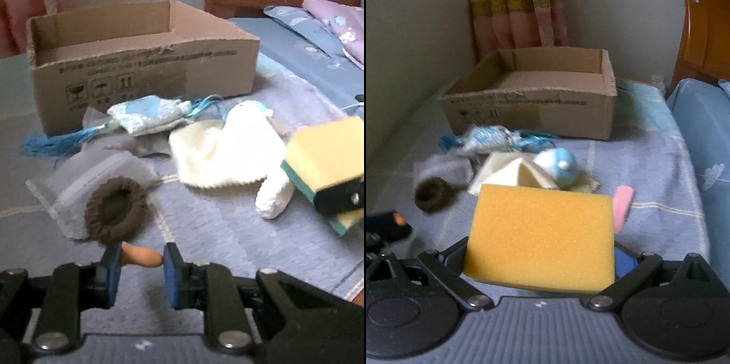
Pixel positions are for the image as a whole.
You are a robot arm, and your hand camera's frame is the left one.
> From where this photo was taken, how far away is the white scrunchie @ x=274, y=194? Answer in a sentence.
The white scrunchie @ x=274, y=194 lies at roughly 8.2 inches from the camera.
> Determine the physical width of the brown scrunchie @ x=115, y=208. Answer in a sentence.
Width-wise, the brown scrunchie @ x=115, y=208 comes in at 1.6 inches.
